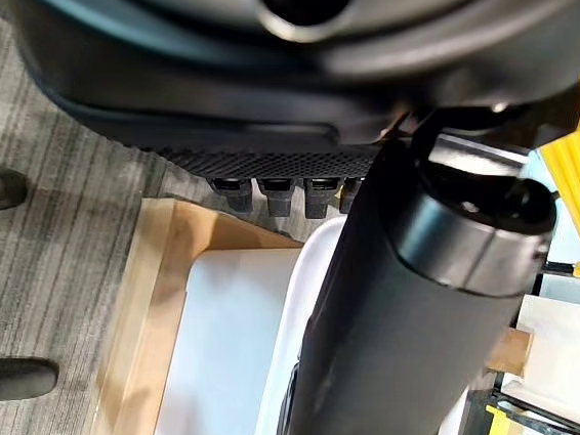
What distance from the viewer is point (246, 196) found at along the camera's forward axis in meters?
0.160

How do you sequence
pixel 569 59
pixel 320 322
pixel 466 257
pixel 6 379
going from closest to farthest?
pixel 569 59
pixel 466 257
pixel 320 322
pixel 6 379

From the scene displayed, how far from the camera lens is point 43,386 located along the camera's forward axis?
0.499 m

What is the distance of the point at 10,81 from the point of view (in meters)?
0.481

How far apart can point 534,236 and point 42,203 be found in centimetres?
63.1

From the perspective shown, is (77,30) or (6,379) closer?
(77,30)

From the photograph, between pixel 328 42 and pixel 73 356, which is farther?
pixel 73 356

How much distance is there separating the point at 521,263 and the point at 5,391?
66.6 cm

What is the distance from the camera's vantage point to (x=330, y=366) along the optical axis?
0.098 m

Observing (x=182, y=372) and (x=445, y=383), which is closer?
(x=445, y=383)

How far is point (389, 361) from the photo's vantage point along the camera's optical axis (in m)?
0.086

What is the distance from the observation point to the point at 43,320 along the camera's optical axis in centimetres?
51.8

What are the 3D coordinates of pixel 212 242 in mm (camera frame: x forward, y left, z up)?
(511, 127, -41)

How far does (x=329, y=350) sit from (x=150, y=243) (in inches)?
20.86

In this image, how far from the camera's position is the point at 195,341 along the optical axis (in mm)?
458

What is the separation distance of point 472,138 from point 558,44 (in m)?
0.026

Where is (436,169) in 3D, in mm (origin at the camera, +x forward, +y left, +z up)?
(71, -33, 11)

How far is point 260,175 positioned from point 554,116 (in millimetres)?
79

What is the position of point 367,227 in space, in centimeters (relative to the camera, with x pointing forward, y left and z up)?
(8.0, -2.0, -0.3)

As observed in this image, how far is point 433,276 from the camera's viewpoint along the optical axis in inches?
2.81

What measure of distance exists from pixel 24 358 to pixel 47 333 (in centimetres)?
4.9

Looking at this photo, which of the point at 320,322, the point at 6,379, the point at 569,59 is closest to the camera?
the point at 569,59

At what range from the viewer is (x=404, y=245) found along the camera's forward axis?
0.236 feet
